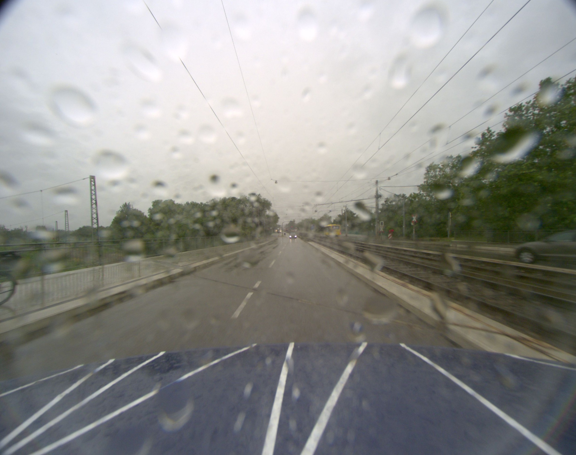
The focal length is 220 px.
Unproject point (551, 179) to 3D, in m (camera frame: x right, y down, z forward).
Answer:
(19.45, -3.48, 15.57)

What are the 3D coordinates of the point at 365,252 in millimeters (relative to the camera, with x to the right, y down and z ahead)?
(5468, 1726, 14909)

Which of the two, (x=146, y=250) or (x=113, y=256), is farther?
(x=146, y=250)

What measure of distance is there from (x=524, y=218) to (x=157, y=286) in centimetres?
2725

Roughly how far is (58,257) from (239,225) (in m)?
38.7

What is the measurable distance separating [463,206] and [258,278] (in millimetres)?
26491

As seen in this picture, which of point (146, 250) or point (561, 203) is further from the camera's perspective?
point (561, 203)

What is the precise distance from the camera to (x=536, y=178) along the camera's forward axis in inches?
627

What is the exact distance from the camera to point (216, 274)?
9222 millimetres

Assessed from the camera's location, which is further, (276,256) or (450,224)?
(450,224)

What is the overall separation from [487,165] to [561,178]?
5.44 metres

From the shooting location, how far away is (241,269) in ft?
33.4

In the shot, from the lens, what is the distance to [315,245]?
72.5 feet

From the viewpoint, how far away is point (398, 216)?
4578 centimetres

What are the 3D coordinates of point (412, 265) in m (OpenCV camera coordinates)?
(5.29, 1.60, 8.99)

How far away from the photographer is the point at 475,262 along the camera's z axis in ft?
30.4

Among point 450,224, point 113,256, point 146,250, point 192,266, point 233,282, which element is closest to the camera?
point 233,282

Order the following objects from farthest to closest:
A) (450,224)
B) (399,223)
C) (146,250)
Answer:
1. (399,223)
2. (450,224)
3. (146,250)

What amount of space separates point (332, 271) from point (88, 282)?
341 inches

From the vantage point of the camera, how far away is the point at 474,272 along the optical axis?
7473mm

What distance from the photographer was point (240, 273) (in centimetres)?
921

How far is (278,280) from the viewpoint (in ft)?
24.9

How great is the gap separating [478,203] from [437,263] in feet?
62.3
